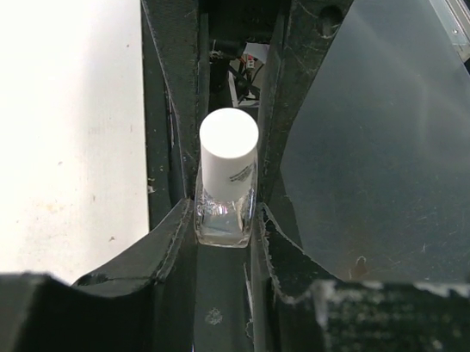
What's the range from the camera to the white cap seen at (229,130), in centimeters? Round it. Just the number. 10
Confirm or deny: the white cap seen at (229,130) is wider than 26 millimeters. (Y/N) N
